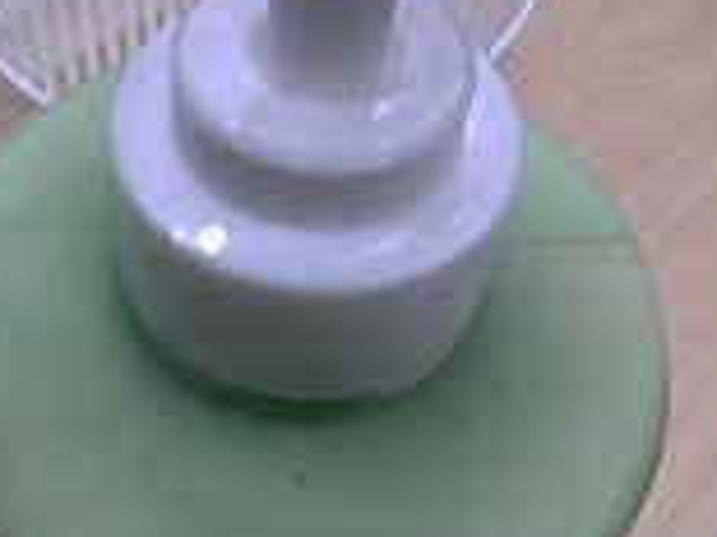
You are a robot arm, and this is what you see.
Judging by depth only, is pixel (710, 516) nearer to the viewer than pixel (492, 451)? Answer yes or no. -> no
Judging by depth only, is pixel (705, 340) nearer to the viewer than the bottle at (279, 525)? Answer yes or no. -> no
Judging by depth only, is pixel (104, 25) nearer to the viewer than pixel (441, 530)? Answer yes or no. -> no
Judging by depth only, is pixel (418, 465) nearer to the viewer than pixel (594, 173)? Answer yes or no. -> yes
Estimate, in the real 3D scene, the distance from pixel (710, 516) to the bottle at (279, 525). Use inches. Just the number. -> 9.3
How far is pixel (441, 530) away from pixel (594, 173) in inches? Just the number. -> 11.4
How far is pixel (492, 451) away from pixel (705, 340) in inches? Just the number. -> 9.9
